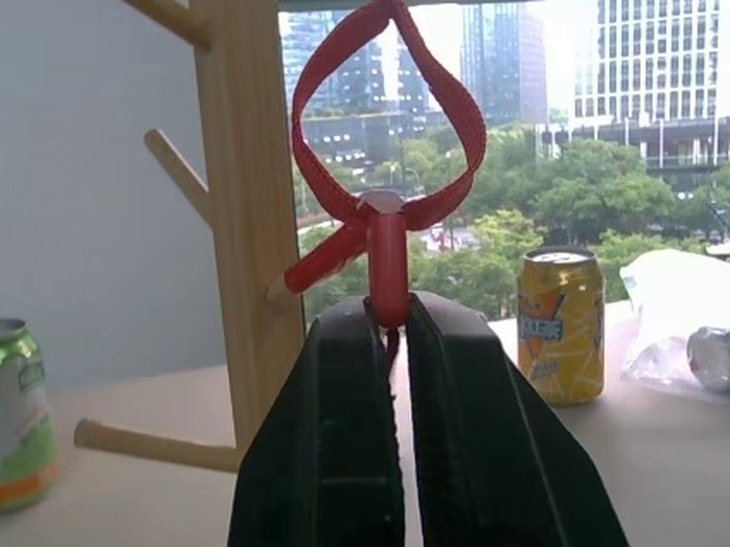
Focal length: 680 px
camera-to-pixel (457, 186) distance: 11.2 centimeters
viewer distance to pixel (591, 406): 53.7 centimeters
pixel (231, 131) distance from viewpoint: 21.3 centimeters
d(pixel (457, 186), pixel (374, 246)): 2.2 centimeters
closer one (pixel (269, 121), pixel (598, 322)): pixel (269, 121)
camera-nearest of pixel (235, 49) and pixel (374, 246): pixel (374, 246)
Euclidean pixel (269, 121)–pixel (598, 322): 37.8 centimeters
